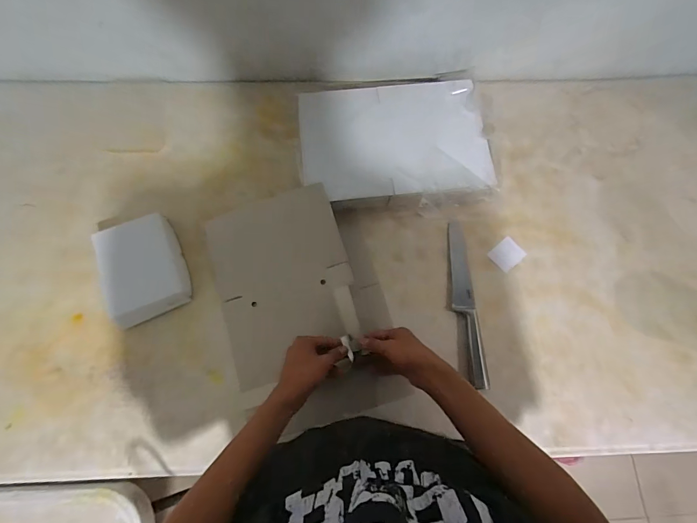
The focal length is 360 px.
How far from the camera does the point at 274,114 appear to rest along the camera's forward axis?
729mm

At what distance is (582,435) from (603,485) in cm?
98.7

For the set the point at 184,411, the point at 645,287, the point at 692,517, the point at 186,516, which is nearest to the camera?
the point at 186,516

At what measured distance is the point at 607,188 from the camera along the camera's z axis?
2.327 feet

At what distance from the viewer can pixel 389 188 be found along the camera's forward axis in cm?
68.0

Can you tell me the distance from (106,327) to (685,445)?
990mm

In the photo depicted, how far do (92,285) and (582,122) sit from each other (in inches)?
39.60

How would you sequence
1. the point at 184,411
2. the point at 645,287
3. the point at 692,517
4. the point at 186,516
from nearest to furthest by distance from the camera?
1. the point at 186,516
2. the point at 184,411
3. the point at 645,287
4. the point at 692,517

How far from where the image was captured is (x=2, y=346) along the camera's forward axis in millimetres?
580

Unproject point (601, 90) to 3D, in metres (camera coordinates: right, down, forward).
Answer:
(0.527, -0.358, 0.761)

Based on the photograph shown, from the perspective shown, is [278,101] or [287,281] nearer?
[287,281]

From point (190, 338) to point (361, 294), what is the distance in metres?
0.30

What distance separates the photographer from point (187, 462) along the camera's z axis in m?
0.57

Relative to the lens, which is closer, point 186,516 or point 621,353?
point 186,516

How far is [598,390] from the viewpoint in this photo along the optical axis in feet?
2.00

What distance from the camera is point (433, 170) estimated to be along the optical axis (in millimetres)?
686

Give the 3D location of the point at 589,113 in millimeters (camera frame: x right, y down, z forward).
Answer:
(506, -311, 767)

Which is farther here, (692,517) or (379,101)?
(692,517)

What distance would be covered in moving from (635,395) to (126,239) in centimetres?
88.4

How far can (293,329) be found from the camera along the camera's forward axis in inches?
25.26

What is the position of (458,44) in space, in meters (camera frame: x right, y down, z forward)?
(0.212, -0.417, 0.701)

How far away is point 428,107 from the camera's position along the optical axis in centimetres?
71.3

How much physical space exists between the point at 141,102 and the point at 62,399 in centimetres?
54.2
